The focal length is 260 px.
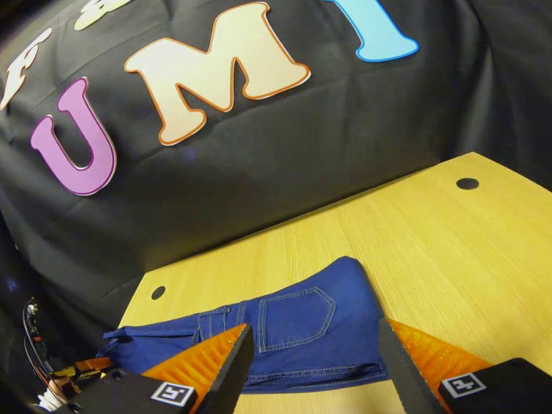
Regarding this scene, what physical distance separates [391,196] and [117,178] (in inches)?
28.29

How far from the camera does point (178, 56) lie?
1.495 feet

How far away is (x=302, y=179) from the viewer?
0.618 metres

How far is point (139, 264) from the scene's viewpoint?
0.724m

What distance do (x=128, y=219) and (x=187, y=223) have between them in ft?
0.613

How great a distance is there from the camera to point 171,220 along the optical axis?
649mm

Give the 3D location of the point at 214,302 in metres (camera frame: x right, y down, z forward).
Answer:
(-0.148, 0.243, 0.525)

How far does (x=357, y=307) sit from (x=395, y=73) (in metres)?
0.596

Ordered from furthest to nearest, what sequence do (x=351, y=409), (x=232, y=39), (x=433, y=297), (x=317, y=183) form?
(x=317, y=183), (x=232, y=39), (x=433, y=297), (x=351, y=409)

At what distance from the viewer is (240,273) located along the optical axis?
578mm

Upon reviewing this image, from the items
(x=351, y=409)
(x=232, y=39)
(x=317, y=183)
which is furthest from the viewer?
(x=317, y=183)

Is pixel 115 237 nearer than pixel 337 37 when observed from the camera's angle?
No

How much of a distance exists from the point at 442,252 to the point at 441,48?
61.8cm

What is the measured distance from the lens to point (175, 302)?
0.582 meters

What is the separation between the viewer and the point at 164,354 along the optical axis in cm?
35.4

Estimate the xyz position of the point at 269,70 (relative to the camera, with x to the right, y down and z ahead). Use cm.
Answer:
(-2.6, -34.8, 49.2)

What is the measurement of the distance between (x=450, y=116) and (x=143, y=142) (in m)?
0.818

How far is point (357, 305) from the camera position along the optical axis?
30.5cm

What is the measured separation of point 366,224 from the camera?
539mm

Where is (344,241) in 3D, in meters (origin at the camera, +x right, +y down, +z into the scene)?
(0.148, 0.084, 0.522)

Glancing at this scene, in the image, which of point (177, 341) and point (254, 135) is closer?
point (177, 341)

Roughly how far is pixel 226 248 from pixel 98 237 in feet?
1.423
